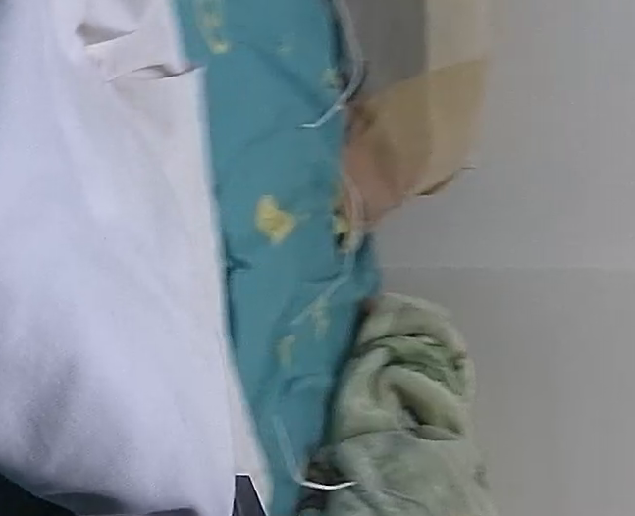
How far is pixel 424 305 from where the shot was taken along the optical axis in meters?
1.138

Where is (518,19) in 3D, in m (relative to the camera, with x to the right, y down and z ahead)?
(0.376, -0.433, 1.253)

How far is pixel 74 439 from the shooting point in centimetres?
10.0

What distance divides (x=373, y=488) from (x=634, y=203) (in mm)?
1012

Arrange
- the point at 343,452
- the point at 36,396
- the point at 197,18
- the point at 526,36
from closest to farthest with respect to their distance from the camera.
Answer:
1. the point at 36,396
2. the point at 197,18
3. the point at 343,452
4. the point at 526,36

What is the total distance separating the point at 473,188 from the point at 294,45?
0.852 meters

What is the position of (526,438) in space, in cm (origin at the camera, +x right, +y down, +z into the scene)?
(37.8, 31.0, 123.8)

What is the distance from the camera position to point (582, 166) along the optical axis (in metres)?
1.414

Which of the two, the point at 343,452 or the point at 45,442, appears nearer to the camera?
the point at 45,442

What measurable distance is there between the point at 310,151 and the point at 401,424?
1.209ft

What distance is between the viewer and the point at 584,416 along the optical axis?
125.5 centimetres

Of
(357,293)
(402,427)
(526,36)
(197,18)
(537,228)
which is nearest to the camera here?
(197,18)

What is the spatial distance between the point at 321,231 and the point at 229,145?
374 mm

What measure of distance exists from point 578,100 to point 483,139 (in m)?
0.208

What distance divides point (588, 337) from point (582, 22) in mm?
609

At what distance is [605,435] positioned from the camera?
121.5cm

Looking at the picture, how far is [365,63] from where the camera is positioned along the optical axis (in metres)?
0.991

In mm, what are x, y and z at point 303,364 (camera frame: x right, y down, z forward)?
(-14, 115, 792)

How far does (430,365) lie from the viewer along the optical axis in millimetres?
1021

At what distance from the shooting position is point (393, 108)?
1.061 m

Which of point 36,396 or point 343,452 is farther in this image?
point 343,452

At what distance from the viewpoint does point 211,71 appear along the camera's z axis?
0.478 meters

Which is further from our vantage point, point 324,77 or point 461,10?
point 461,10
